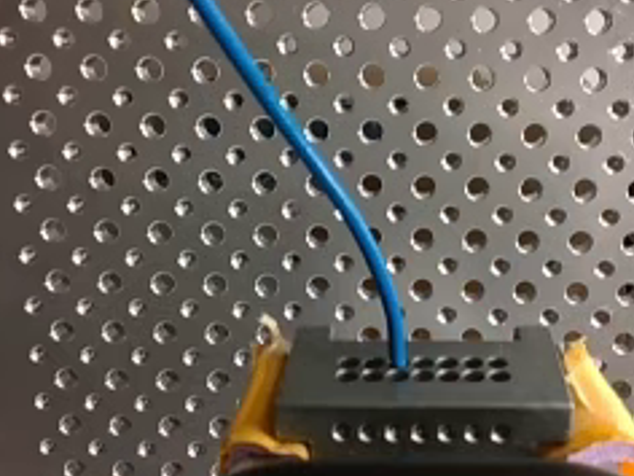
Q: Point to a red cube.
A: The camera can't see the red cube from here.
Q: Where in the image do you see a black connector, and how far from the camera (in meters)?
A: [425, 383], 0.112 metres
